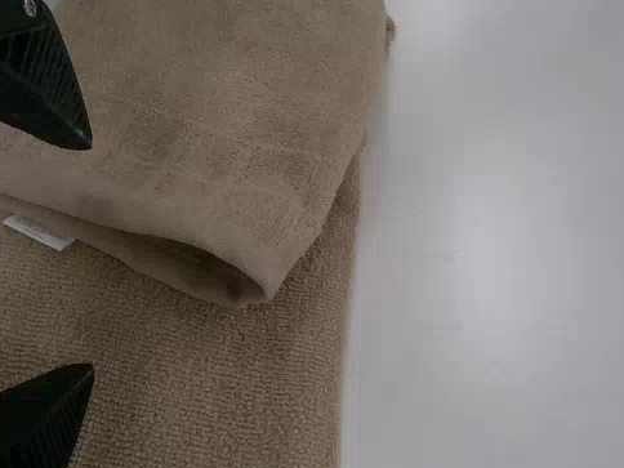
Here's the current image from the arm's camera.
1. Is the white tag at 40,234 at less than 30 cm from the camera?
yes
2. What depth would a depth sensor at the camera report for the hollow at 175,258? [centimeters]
21.1 cm
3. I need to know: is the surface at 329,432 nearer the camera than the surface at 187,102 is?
yes
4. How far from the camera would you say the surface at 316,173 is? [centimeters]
24.0 cm
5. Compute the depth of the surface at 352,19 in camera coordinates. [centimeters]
31.0 cm
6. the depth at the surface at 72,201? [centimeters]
20.8 cm
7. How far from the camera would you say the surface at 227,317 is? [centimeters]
21.4 cm
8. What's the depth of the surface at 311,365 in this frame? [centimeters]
21.4 cm
